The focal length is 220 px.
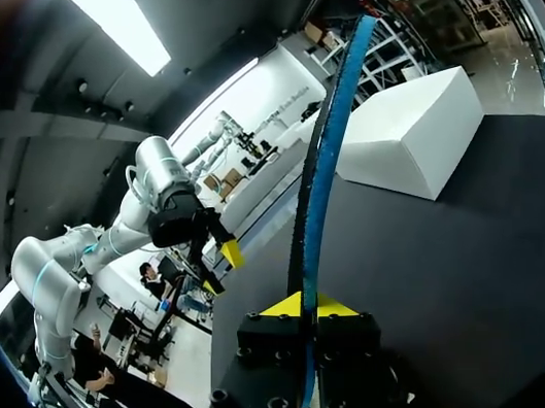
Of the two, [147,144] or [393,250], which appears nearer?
[393,250]

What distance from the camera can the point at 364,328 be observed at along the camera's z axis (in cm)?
6.9

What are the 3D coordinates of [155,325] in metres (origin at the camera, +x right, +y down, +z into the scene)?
(-2.881, 2.701, 3.936)

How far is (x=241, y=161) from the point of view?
161.86 inches

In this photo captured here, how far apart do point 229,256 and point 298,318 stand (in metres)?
0.246

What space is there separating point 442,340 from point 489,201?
8.75 inches

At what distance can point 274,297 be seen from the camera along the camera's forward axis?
1.665ft

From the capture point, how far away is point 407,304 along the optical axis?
229 millimetres

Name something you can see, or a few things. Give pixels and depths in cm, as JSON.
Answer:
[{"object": "insole", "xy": [325, 166], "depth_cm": 8.1}]

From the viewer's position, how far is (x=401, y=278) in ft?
0.881

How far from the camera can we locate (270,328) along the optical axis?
0.243 ft

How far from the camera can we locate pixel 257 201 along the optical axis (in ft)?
4.813

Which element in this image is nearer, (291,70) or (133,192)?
(133,192)

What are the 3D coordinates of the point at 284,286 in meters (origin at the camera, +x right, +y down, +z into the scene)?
(0.026, 0.202, 0.502)

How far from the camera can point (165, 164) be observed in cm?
40.3

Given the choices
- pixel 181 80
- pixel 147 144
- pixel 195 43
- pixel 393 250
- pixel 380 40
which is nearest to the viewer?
pixel 393 250

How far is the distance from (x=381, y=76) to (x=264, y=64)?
252.9 cm

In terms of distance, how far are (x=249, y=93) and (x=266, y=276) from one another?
4518 millimetres
